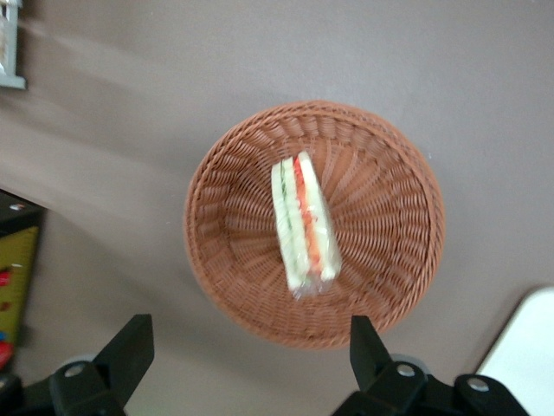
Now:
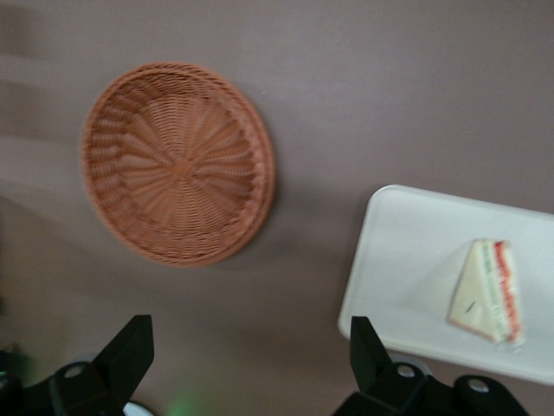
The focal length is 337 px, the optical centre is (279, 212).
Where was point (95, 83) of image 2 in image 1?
[214, 101]
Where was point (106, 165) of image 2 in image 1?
[212, 206]
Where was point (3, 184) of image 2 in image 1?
[63, 199]
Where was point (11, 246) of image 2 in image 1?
[57, 273]
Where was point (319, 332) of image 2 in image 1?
out of view
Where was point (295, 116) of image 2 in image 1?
[461, 190]
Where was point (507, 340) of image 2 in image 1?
out of view
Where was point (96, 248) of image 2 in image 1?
[167, 294]
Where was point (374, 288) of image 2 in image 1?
hidden
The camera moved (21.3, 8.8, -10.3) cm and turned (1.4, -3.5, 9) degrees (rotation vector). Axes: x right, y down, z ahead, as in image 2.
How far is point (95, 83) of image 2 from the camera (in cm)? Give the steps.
Match in image 1: (214, 101)
Lens distortion: small
Corrected for the turn = (214, 101) rotated by (-1.4, 3.5, -9) degrees = (220, 121)
Disparity in x = 220 - 95 = 125 px
Pixels from centre = 220 - 279 = -59 px
Depth = (focal length * move right - pixels from centre * move ahead) / disparity = (337 * 21.3 - (-59) * (-10.3)) / 125 = (7178.1 - 607.7) / 125 = 6570.4 / 125 = 52.6 cm
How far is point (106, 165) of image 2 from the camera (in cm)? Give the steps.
Match in image 1: (212, 206)
Lens distortion: small
Corrected for the turn = (212, 206) rotated by (-1.4, 3.5, -9) degrees = (234, 223)
Disparity in x = 234 - 106 = 128 px
Pixels from centre = 234 - 279 = -45 px
Depth = (focal length * move right - pixels from centre * move ahead) / disparity = (337 * 21.3 - (-45) * (-10.3)) / 128 = (7178.1 - 463.5) / 128 = 6714.6 / 128 = 52.5 cm
